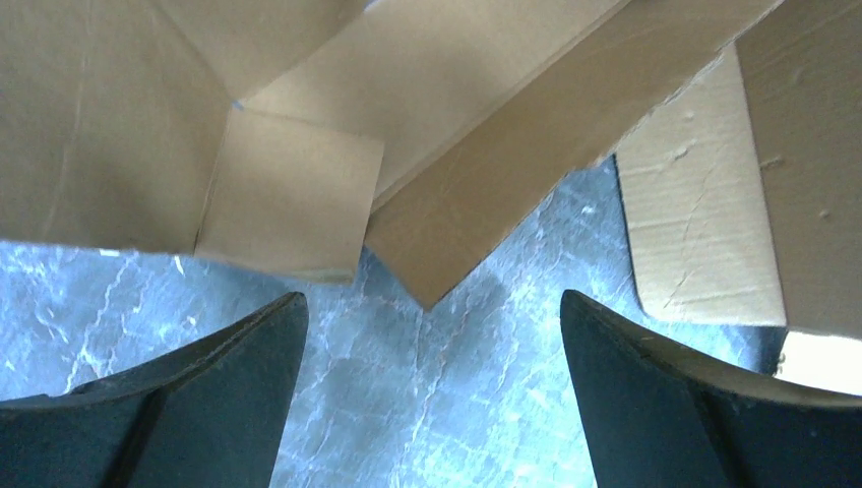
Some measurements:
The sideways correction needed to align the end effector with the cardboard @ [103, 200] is 0.08 m to the left.
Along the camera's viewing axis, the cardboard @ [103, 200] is 0.10 m out.
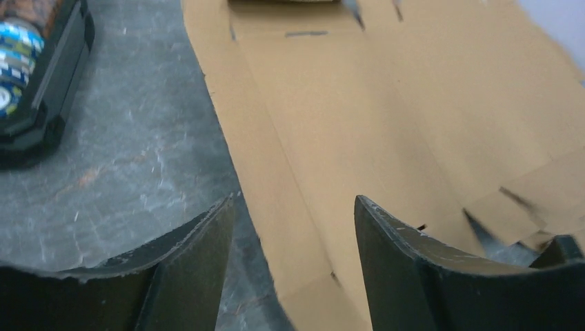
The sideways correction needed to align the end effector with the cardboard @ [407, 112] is 0.13 m to the right.
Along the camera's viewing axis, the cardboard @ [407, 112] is 0.36 m out.
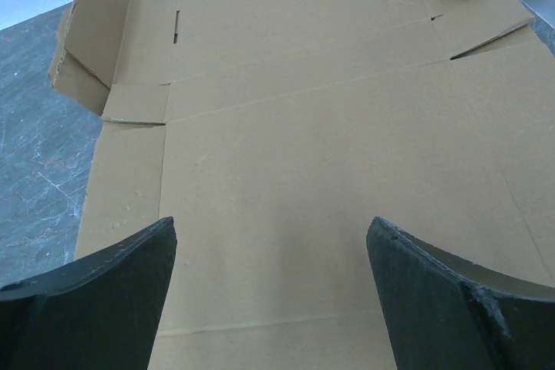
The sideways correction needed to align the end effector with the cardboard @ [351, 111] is 0.06 m to the right.
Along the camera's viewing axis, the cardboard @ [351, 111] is 0.27 m out.
